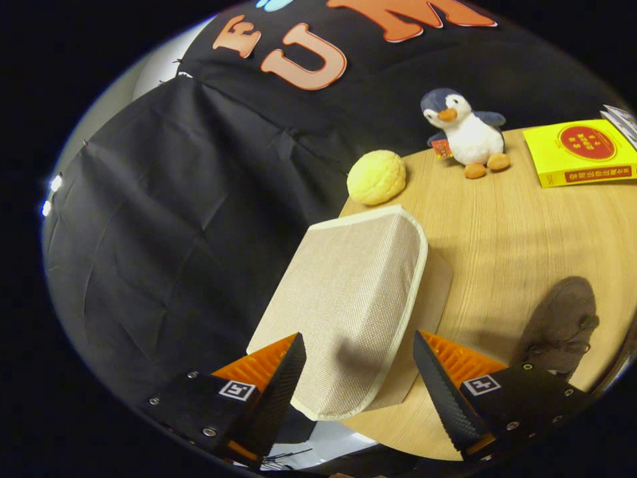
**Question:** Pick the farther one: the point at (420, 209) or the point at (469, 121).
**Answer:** point at (420, 209)

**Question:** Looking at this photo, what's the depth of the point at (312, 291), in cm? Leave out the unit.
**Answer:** 24.9

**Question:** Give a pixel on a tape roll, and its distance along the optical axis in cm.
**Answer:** tape roll not visible

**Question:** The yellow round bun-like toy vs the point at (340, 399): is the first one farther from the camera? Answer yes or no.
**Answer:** yes

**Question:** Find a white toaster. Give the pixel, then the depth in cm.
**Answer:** not found

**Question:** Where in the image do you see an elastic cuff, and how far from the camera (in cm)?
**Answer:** no elastic cuff in view

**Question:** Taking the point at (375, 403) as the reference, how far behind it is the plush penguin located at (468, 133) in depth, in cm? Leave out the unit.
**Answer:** 13.3

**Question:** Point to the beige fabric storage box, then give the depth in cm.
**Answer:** (349, 305), 19.2 cm

